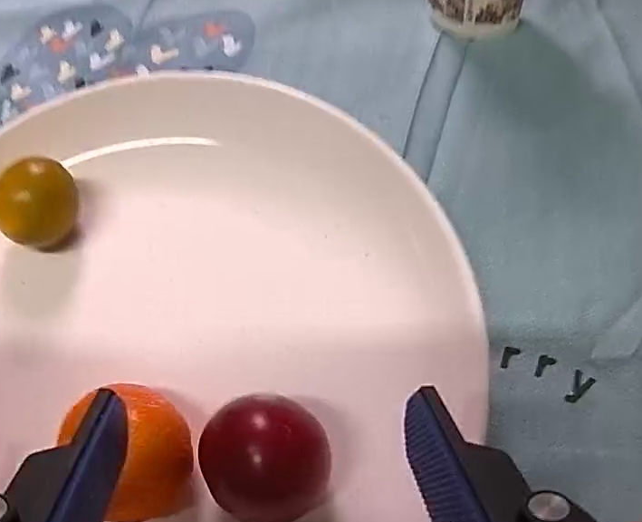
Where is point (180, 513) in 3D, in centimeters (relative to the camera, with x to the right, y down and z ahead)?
(-4.5, 8.4, 16.8)

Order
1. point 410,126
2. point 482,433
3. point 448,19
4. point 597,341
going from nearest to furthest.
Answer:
1. point 482,433
2. point 597,341
3. point 410,126
4. point 448,19

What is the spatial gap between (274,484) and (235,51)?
0.223 m

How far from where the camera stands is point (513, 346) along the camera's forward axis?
0.192 m

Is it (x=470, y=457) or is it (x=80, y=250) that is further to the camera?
(x=80, y=250)

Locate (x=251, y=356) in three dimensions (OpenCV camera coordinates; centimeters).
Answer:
(-2.4, 3.4, 19.4)

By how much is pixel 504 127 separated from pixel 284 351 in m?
0.142

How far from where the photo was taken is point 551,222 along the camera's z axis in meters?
0.214

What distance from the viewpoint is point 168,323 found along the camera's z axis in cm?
20.2

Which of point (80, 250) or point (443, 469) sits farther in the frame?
point (80, 250)

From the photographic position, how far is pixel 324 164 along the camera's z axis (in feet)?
0.703

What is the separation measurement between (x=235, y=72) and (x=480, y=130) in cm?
12.6

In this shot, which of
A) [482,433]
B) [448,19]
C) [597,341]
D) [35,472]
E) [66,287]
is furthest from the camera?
[448,19]

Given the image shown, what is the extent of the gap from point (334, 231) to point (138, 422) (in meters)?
0.101

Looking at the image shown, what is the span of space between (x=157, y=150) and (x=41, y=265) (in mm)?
71

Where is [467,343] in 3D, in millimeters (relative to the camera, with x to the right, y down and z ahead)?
(45, 25, 165)

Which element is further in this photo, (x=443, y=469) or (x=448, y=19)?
(x=448, y=19)

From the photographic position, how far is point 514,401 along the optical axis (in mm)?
182

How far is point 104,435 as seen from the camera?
97 mm

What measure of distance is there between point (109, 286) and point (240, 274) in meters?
0.054

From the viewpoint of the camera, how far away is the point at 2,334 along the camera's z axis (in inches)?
8.01

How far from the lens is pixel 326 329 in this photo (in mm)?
196

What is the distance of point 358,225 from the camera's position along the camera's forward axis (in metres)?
0.205
